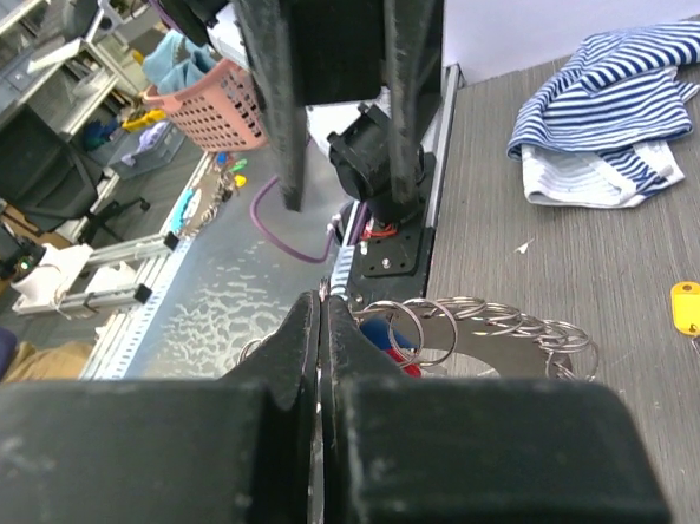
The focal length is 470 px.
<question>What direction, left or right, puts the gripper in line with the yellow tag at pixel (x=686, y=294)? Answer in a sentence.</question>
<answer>Compared with the jaws, the yellow tag at pixel (x=686, y=294) is off to the right.</answer>
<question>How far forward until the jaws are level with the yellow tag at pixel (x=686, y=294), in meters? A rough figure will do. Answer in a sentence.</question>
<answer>In the gripper's forward direction, the gap from the tips to the yellow tag at pixel (x=686, y=294) measures 0.12 m.</answer>
